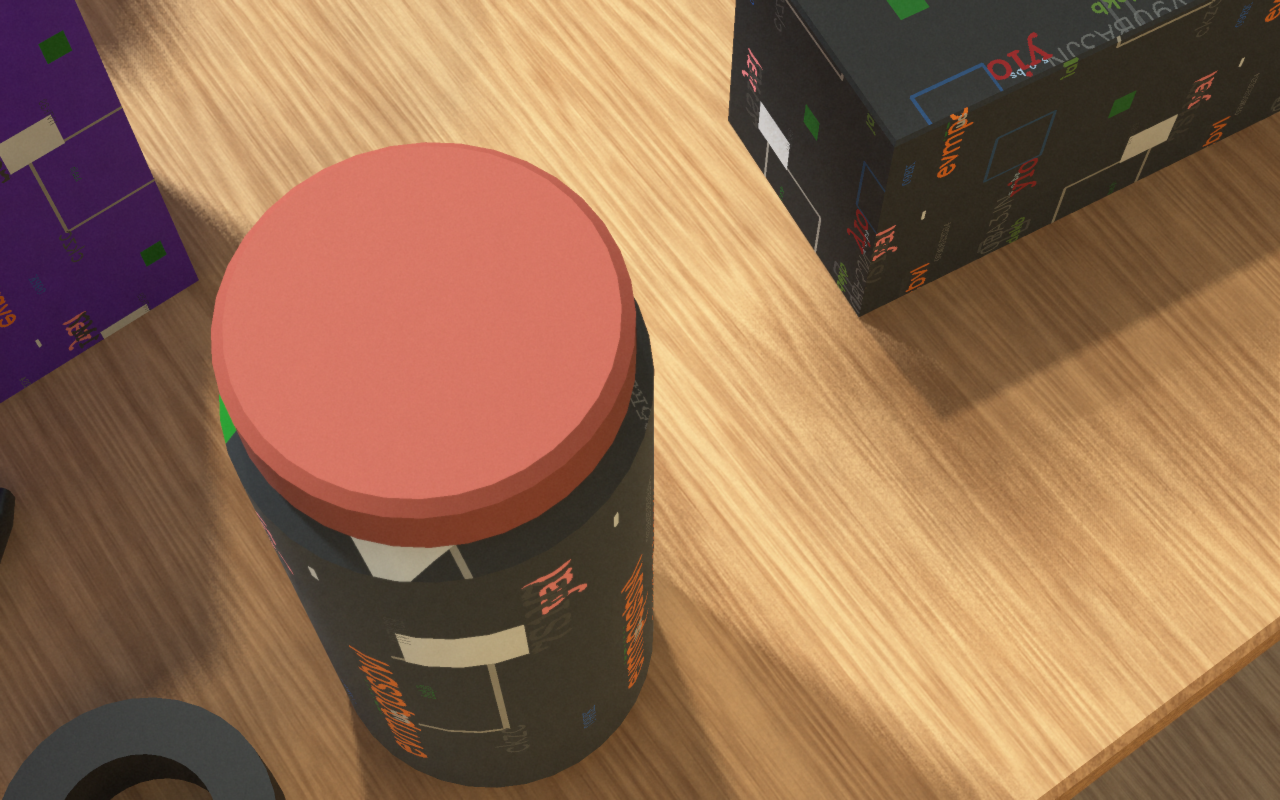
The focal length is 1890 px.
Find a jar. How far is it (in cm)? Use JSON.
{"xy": [451, 450], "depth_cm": 25.7}
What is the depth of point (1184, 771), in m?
1.269
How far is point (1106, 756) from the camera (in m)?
0.387
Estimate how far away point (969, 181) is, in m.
0.396
